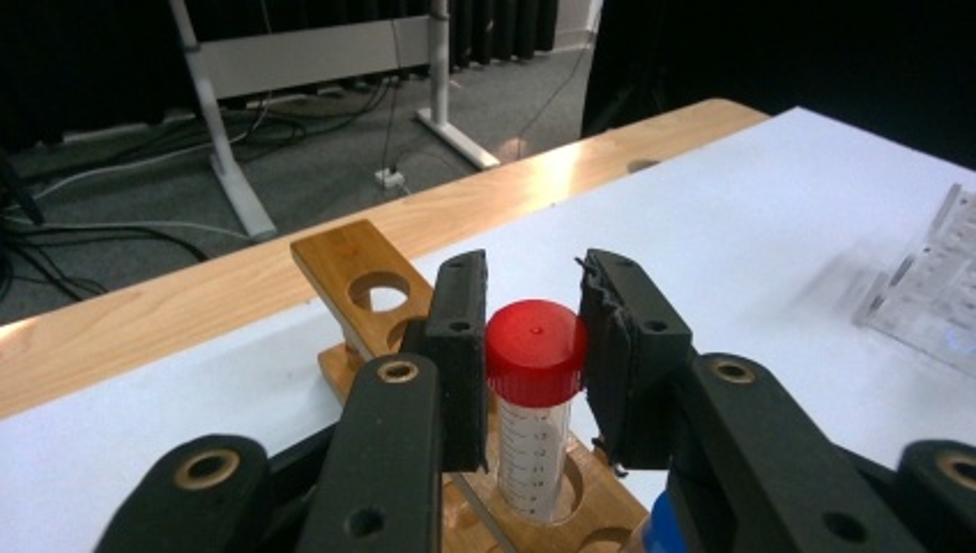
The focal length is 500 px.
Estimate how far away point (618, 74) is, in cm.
149.1
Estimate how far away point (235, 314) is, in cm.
31.4
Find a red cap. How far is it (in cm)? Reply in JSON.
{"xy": [537, 330], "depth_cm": 9.7}
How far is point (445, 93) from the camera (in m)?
1.76
